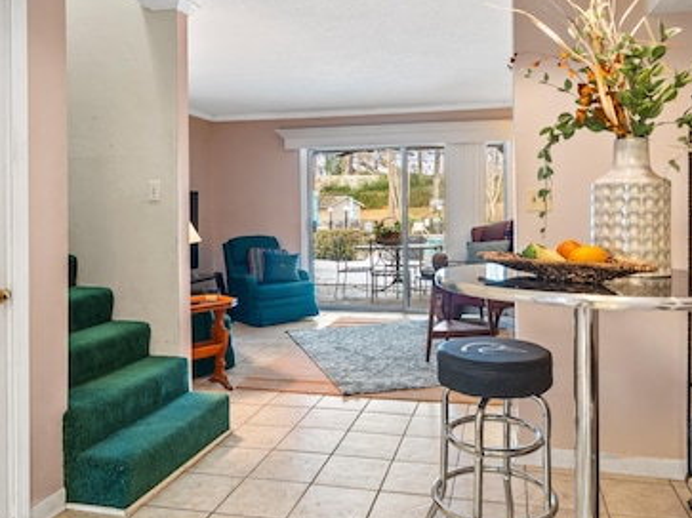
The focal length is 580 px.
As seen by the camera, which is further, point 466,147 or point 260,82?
point 466,147

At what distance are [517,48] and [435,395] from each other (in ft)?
7.63

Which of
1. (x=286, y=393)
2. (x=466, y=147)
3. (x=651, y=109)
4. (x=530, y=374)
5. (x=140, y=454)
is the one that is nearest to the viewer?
(x=651, y=109)

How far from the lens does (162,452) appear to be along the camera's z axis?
2728 mm

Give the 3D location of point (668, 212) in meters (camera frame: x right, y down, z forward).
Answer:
(0.87, -0.13, 1.50)

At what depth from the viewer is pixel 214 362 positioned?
14.5 ft

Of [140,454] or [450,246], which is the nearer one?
[140,454]

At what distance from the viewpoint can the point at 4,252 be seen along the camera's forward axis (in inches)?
87.8

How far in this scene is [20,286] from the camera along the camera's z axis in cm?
227

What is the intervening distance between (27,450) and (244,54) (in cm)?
314

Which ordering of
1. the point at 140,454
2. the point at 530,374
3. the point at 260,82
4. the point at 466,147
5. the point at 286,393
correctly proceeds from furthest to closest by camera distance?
1. the point at 466,147
2. the point at 260,82
3. the point at 286,393
4. the point at 140,454
5. the point at 530,374

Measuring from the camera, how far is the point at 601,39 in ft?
4.83

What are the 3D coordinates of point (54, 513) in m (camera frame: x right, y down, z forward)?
(-1.18, 1.03, 2.52)

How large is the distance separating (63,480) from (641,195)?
250 centimetres

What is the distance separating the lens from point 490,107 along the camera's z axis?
6331mm

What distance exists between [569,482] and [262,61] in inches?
146

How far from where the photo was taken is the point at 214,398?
10.7ft

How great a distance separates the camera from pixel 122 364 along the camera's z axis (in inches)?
125

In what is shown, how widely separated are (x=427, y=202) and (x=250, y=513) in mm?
4921

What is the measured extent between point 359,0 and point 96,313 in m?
2.28

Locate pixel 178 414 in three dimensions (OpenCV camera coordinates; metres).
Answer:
(-0.83, 0.77, 3.02)

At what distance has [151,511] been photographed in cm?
253

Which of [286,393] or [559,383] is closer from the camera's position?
[559,383]
